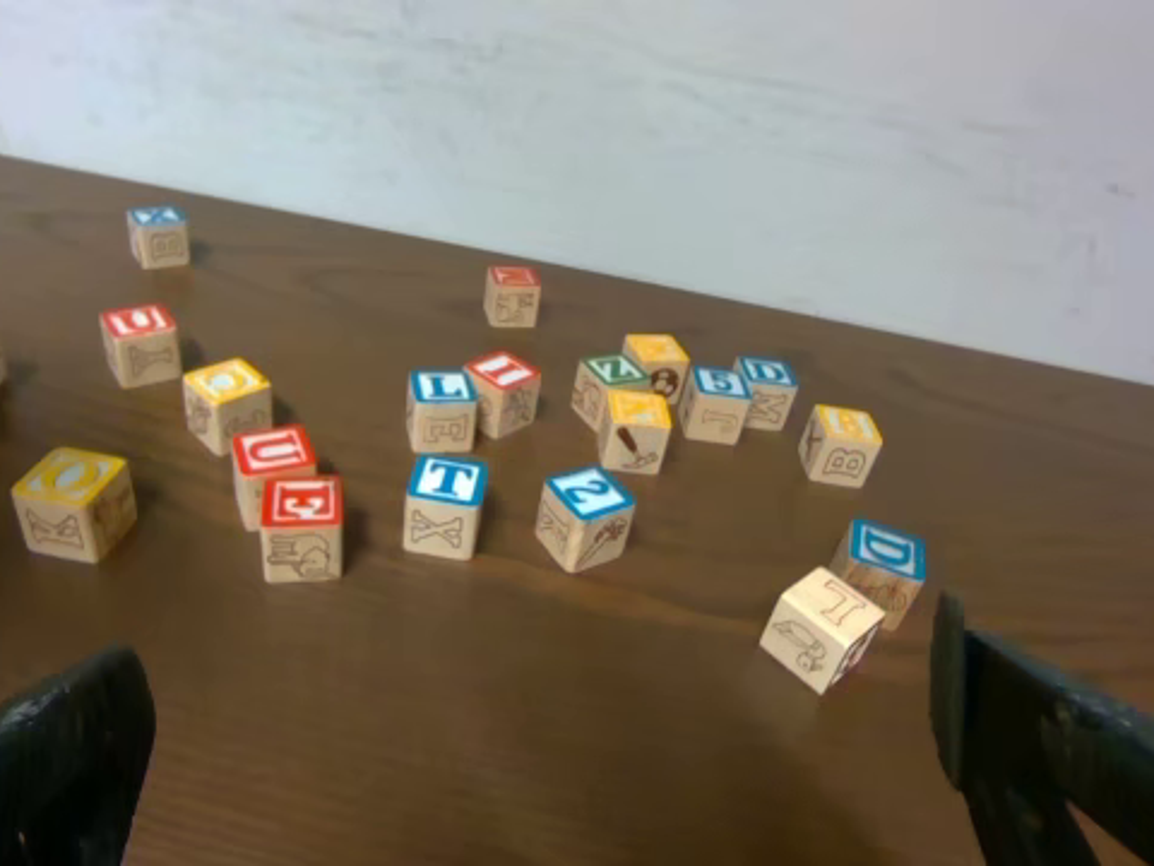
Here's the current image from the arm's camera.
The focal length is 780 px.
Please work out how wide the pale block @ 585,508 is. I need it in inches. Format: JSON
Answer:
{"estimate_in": 1.6}
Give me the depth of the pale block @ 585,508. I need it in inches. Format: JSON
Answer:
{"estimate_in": 12.5}
